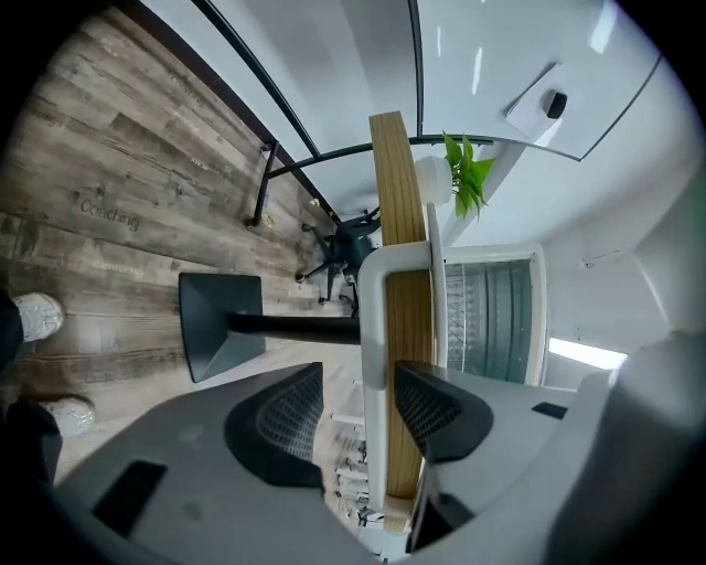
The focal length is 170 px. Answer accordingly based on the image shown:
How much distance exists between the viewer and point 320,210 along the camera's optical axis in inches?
55.39

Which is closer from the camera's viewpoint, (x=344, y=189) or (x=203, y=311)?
(x=203, y=311)

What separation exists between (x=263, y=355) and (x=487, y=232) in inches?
93.94

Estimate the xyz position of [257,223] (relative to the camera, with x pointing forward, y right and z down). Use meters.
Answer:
(0.664, -0.441, -0.264)

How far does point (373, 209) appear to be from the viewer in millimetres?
1535

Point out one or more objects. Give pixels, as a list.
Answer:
- handle (374, 331)

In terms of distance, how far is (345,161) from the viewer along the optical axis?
3.128 ft

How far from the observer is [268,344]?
79.7cm

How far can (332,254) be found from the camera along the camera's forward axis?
1292mm

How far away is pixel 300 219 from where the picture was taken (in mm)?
1120

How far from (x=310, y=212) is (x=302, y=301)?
707 mm

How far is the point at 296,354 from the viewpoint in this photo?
1020 mm

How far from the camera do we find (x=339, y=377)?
1.67 m

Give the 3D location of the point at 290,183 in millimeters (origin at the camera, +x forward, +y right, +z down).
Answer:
(997, -443, -671)

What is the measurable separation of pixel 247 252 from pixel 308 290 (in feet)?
1.82

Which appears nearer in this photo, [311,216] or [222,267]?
[222,267]

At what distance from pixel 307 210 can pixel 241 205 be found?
1.994 ft

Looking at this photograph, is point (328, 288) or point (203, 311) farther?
point (328, 288)
